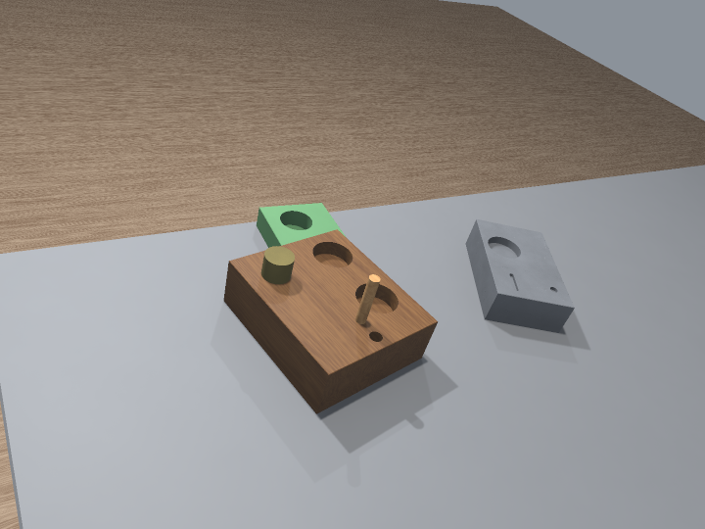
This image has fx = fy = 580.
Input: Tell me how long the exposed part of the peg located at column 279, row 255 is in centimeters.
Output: 2.4cm.
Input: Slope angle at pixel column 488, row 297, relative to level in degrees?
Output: 90°.
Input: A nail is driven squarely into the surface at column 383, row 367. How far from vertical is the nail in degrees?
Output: 90°.
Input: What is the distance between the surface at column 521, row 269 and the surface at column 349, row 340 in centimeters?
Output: 27.9cm.
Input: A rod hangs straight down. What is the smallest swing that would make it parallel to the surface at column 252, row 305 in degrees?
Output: 0°.
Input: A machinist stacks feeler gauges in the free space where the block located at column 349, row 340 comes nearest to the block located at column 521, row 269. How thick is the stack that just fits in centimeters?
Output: 11.5cm.
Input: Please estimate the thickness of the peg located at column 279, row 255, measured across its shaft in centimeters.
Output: 2.9cm.
